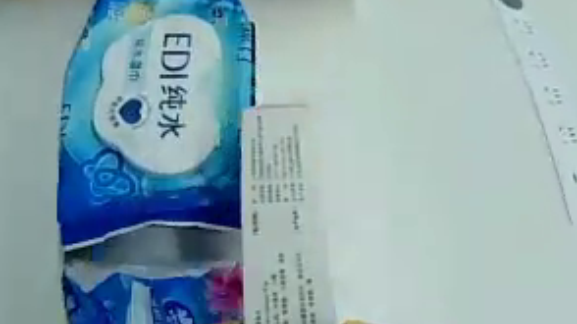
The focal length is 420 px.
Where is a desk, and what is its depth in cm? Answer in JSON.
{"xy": [450, 152], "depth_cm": 29.4}
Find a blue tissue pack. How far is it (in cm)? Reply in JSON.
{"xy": [152, 122], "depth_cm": 22.2}
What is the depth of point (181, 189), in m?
0.210
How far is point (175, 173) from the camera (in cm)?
21.2
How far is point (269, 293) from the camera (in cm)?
11.7
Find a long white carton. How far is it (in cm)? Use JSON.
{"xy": [285, 250], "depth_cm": 12.6}
